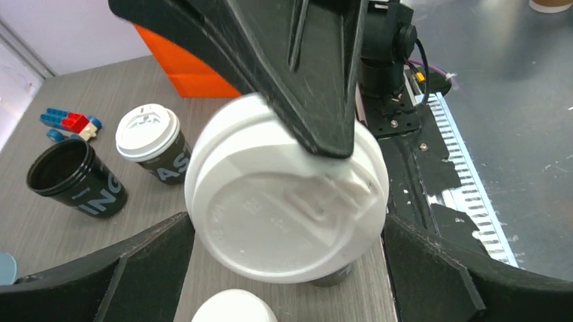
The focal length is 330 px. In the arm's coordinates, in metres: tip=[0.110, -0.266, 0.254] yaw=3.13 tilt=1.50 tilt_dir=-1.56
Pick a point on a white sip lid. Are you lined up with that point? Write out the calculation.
White sip lid: at (286, 206)
Going straight down, the gripper lands at: (288, 221)
Error right in the picture ≈ 0.006 m
Error up in the picture ≈ -0.011 m (as if seen from straight overhead; perspective puts the point's pixel above the landing spot)
Picture right, in the arm's axes = (cos(yaw), sin(yaw)) = (cos(3.13), sin(3.13)) = (-1.000, 0.012)
Picture up, in the arm's axes = (-sin(yaw), cos(yaw)) = (-0.012, -1.000)
Move = error right × picture right + error up × picture up = 0.006 × (-1.000, 0.012) + (-0.011) × (-0.012, -1.000) = (-0.006, 0.011) m
New position = tip + move = (0.110, -0.266) + (-0.006, 0.011) = (0.104, -0.255) m
Length of the move = √((-0.006)² + 0.011²) = 0.013 m
Lined up (within 0.02 m)? 0.013 < 0.02, so yes
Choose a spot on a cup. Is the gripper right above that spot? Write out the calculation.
Cup: at (94, 197)
Going straight down, the gripper lands at: (288, 221)
Error right in the picture ≈ -0.323 m
Error up in the picture ≈ 0.169 m
Picture right, in the arm's axes = (cos(yaw), sin(yaw)) = (cos(3.13), sin(3.13)) = (-1.000, 0.012)
Picture up, in the arm's axes = (-sin(yaw), cos(yaw)) = (-0.012, -1.000)
Move = error right × picture right + error up × picture up = -0.323 × (-1.000, 0.012) + 0.169 × (-0.012, -1.000) = (0.321, -0.173) m
New position = tip + move = (0.110, -0.266) + (0.321, -0.173) = (0.431, -0.439) m
Length of the move = √(0.321² + (-0.173)²) = 0.365 m
Lined up (within 0.02 m)? 0.365 ≥ 0.02, so no
